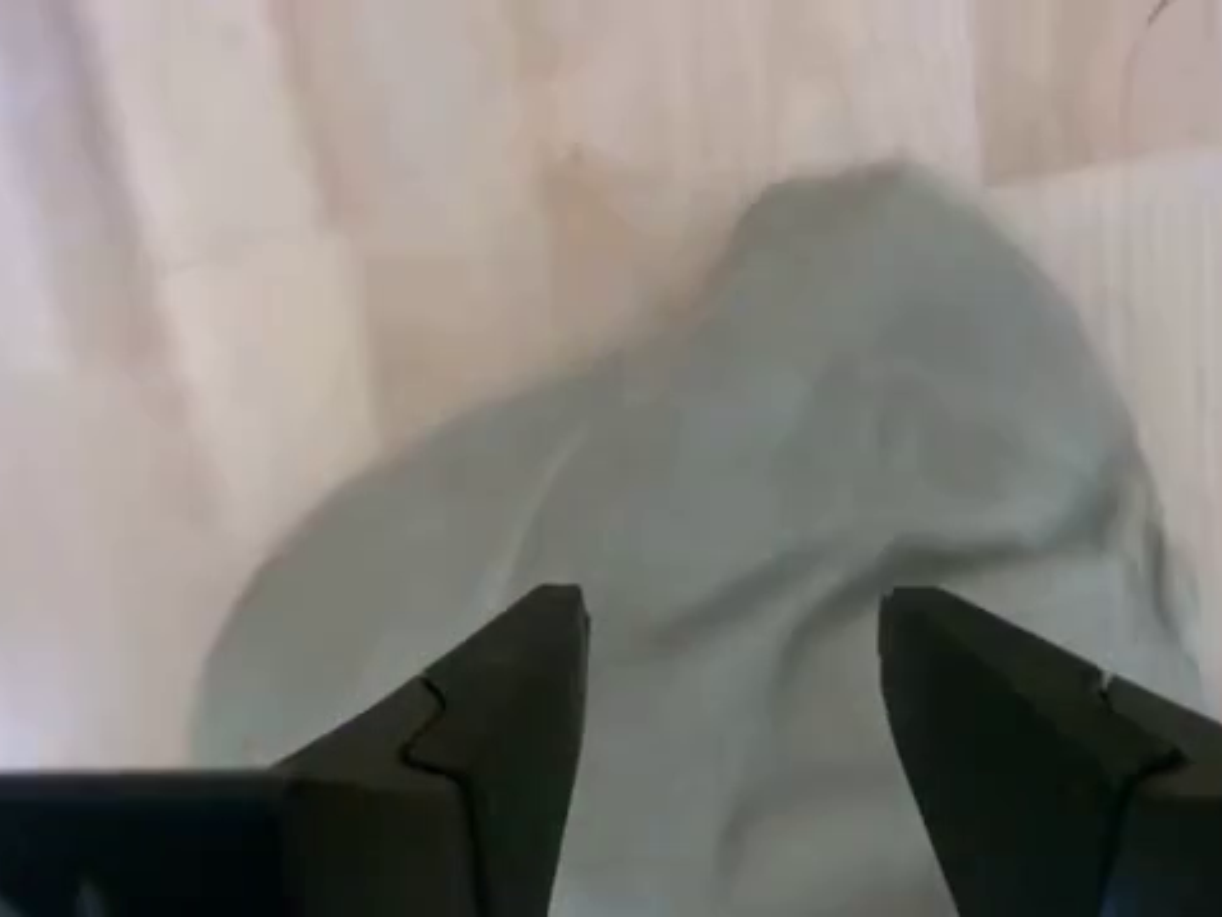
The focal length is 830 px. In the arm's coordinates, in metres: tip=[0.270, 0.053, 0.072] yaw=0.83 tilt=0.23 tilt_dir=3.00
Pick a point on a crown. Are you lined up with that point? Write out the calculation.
Crown: pixel (856, 383)
Spot straight below the gripper: (746, 490)
Error right in the image ≈ 0.022 m
Error up in the image ≈ 0.024 m
Image right, in the arm's axes = (cos(yaw), sin(yaw)) = (cos(0.83), sin(0.83)) = (0.675, 0.738)
Image up, in the arm's axes = (-sin(yaw), cos(yaw)) = (-0.738, 0.675)
Move = error right × image right + error up × image up = 0.022 × (0.675, 0.738) + 0.024 × (-0.738, 0.675) = (-0.003, 0.032) m
New position = tip + move = (0.270, 0.053) + (-0.003, 0.032) = (0.267, 0.085) m
Length of the move = √((-0.003)² + 0.032²) = 0.032 m
Lined up (within 0.02 m)? 0.032 ≥ 0.02, so no
